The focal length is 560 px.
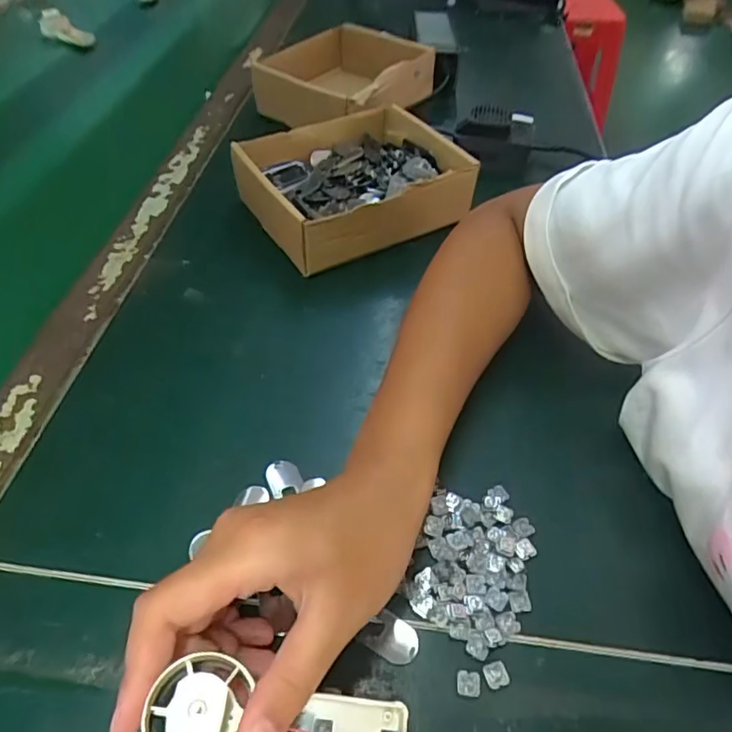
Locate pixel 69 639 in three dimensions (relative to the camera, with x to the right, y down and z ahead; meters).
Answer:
(-0.139, 0.128, 0.261)

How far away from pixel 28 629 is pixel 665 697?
0.30 meters

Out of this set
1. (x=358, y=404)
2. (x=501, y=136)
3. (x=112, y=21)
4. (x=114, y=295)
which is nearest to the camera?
(x=358, y=404)

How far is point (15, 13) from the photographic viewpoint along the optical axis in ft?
2.92

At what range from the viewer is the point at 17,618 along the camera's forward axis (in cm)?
26.6

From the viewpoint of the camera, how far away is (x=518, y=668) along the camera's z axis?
0.843ft

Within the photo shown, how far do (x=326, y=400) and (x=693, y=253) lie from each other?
0.22m

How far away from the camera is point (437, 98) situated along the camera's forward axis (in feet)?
2.18

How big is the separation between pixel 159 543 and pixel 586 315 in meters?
0.28

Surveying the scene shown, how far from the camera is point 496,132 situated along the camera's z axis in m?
0.54

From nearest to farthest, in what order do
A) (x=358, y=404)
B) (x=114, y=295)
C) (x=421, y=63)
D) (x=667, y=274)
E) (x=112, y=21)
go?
(x=667, y=274) < (x=358, y=404) < (x=114, y=295) < (x=421, y=63) < (x=112, y=21)

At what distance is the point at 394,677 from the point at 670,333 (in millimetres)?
240

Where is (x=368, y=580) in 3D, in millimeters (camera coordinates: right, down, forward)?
(1, 88, 227)

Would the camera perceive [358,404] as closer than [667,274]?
No

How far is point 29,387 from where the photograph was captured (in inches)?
14.18

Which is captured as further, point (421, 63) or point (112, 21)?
point (112, 21)

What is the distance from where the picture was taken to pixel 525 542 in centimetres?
29.4

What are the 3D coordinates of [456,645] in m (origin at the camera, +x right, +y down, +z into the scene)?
(0.043, 0.132, 0.261)

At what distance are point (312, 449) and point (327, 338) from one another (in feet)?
0.32

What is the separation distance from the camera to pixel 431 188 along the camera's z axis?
0.44 meters

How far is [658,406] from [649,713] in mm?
146

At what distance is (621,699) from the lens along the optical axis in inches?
9.82
